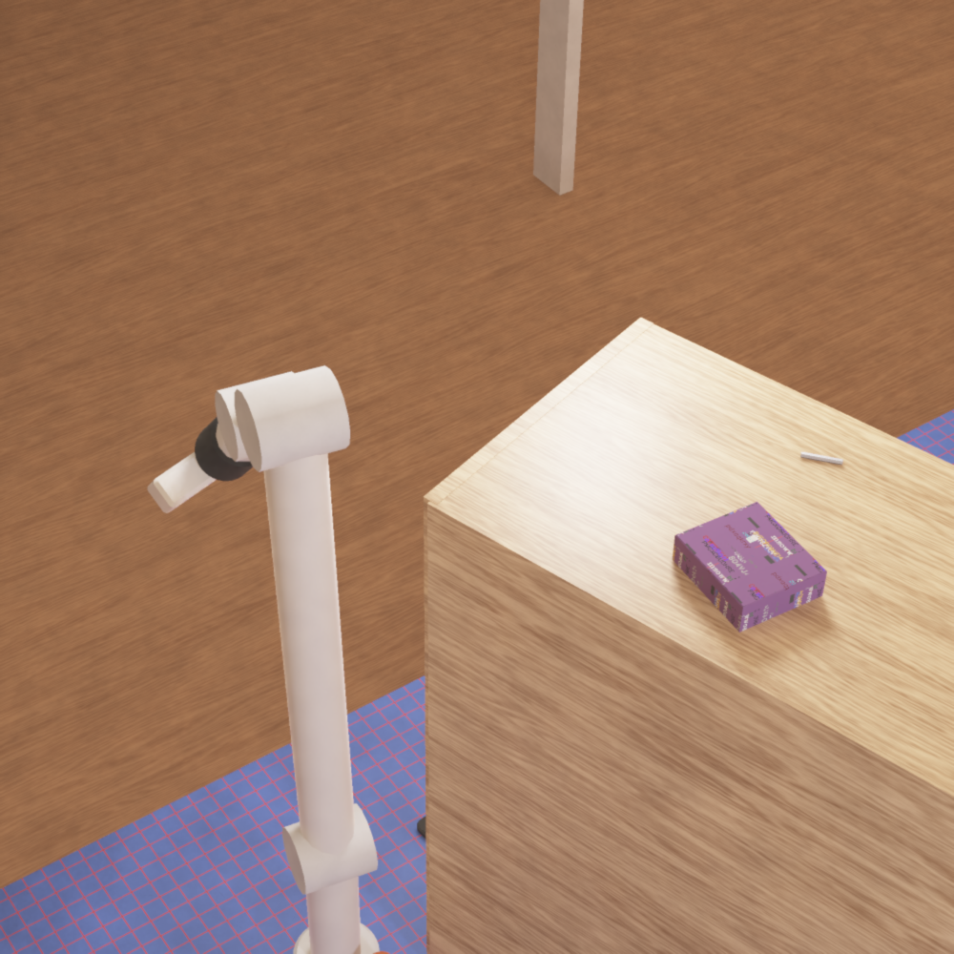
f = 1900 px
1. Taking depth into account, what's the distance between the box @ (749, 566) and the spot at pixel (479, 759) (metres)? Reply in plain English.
Between the box @ (749, 566) and the spot at pixel (479, 759), the distance is 0.35 metres.
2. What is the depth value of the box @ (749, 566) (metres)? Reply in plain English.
The picture puts the box @ (749, 566) at a depth of 1.38 metres.
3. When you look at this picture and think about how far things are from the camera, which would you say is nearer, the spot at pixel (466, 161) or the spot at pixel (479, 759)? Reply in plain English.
Between the spot at pixel (466, 161) and the spot at pixel (479, 759), the one more in the foreground is the spot at pixel (479, 759).
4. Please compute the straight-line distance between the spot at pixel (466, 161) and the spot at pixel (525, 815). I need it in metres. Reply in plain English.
The straight-line distance between the spot at pixel (466, 161) and the spot at pixel (525, 815) is 2.81 metres.
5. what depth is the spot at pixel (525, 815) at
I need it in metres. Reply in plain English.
Looking through the camera, the spot at pixel (525, 815) is about 1.61 metres away.
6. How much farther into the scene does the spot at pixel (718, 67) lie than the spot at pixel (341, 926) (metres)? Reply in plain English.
Measured from the camera, the spot at pixel (718, 67) sits behind the spot at pixel (341, 926) by 2.77 metres.
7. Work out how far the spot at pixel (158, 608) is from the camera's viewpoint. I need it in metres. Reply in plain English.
Seen from the camera, the spot at pixel (158, 608) lies at a depth of 3.21 metres.
